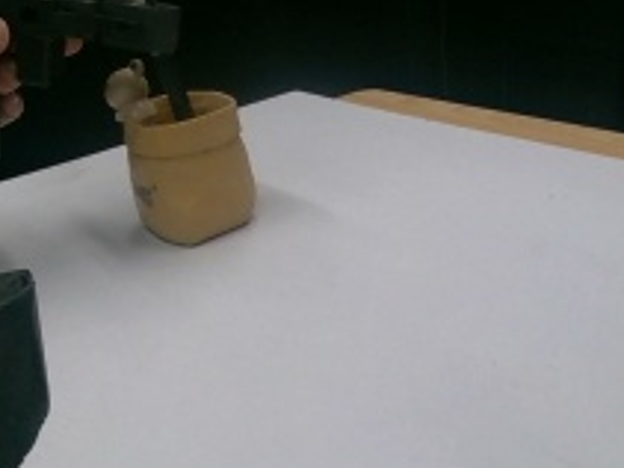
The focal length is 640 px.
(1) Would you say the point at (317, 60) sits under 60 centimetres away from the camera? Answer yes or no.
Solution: no
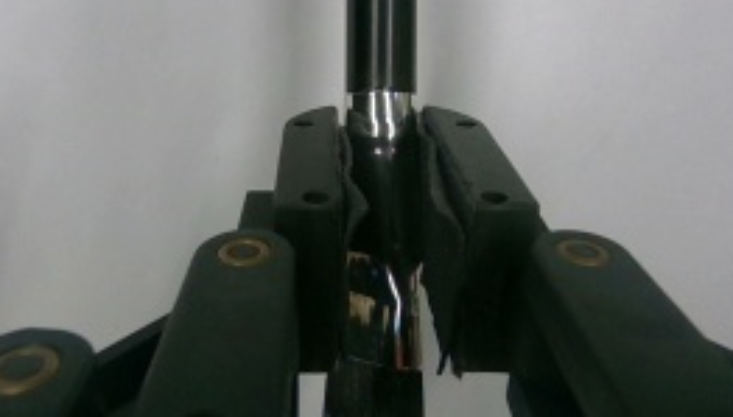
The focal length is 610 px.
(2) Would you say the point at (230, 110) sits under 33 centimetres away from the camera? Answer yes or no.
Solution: yes
